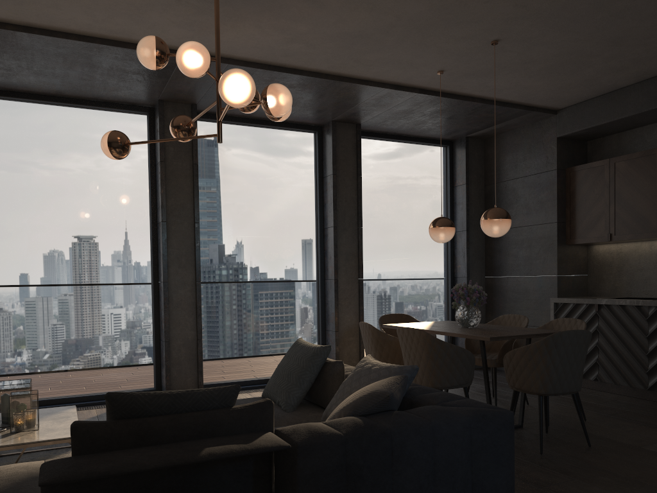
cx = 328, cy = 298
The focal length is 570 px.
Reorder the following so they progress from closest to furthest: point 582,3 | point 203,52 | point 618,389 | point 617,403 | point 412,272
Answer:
point 203,52, point 582,3, point 617,403, point 618,389, point 412,272

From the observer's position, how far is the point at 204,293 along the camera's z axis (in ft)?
20.2

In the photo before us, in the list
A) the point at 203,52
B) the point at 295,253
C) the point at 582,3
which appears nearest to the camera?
the point at 203,52

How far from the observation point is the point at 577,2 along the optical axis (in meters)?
3.86

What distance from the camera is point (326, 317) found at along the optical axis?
6.72 metres

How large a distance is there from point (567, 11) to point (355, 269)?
11.2 ft

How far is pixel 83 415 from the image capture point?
515 cm

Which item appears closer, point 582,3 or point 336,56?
point 582,3

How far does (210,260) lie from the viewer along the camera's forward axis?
20.2ft

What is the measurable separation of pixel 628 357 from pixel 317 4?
14.2 feet

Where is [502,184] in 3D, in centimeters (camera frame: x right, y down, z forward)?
(220, -144, 717)

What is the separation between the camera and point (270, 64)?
4.87m

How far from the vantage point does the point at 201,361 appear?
5847mm

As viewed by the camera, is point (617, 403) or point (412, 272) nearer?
point (617, 403)

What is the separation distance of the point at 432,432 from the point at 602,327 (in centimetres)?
415

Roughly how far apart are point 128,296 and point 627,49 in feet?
16.7

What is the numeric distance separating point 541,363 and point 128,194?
4270mm

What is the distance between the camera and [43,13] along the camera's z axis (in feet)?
12.8

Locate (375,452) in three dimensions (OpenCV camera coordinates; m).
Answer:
(0.19, 0.62, 2.29)

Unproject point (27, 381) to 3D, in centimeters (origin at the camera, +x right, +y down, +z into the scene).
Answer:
(-198, 55, 372)

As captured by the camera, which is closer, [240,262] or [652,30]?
[652,30]

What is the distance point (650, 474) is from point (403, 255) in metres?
4.29

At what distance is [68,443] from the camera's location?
4.17m
